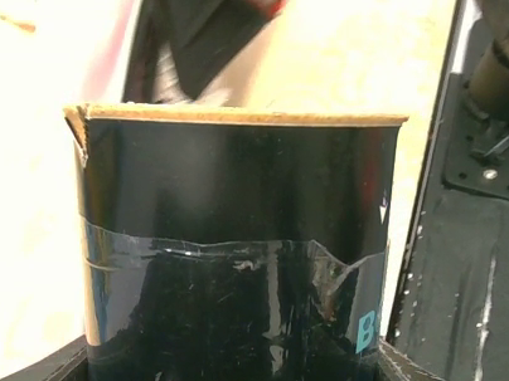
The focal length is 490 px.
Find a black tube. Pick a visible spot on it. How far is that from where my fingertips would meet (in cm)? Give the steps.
Where the fingertips would meet: at (236, 336), depth ~ 14.8 cm
Black tube: at (237, 235), depth ~ 8.1 cm
Forward = object depth - fingertip depth = 8.1 - 14.8 = -6.7 cm
Right of the fingertips ~ 0.4 cm
Down from the fingertips ~ -2.8 cm
Total distance = sqrt(forward**2 + right**2 + down**2) = sqrt((-6.7)**2 + 0.4**2 + (-2.8)**2) = 7.3 cm
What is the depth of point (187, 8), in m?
0.24
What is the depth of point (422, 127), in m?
0.44
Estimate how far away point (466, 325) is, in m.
0.36
